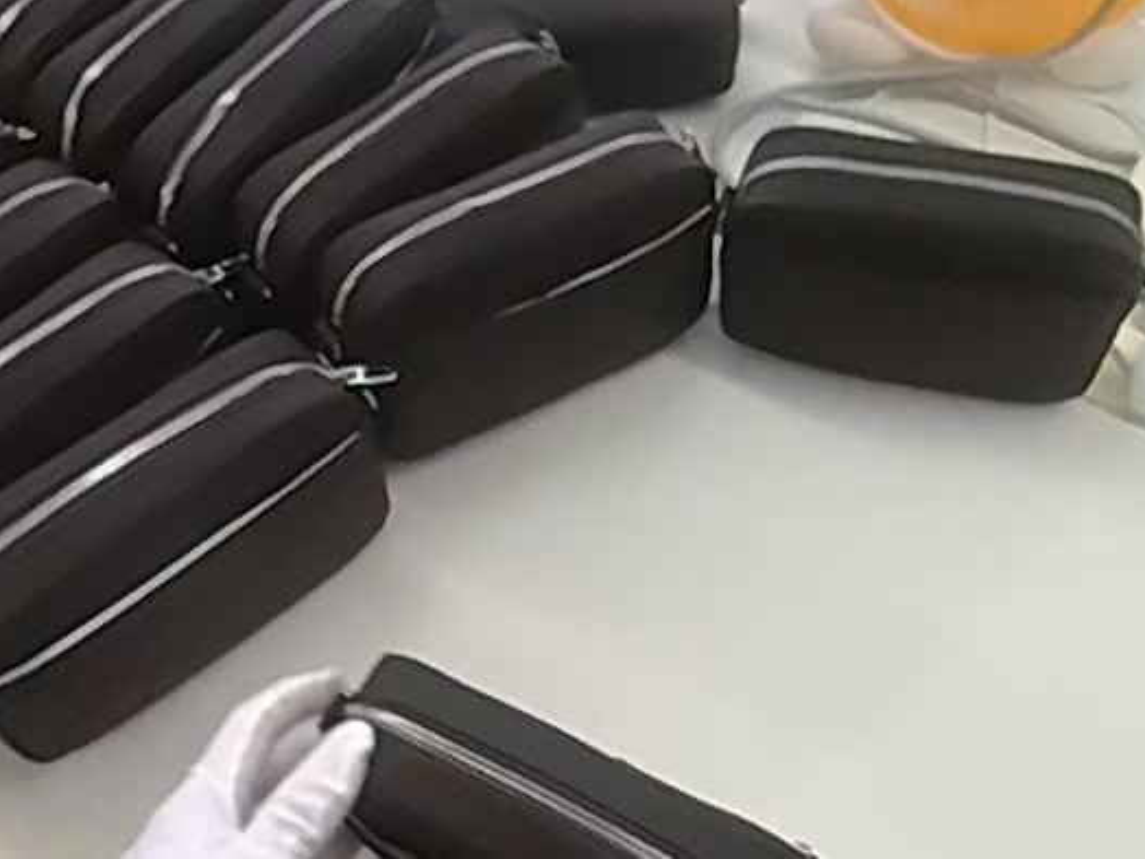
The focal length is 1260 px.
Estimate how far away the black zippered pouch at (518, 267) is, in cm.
60.9
